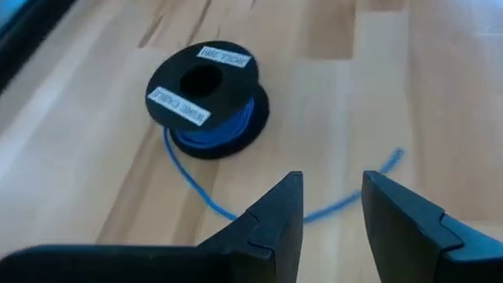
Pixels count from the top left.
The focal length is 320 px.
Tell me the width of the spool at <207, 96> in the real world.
approx. 60 millimeters
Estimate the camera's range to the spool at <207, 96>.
approx. 181 millimeters
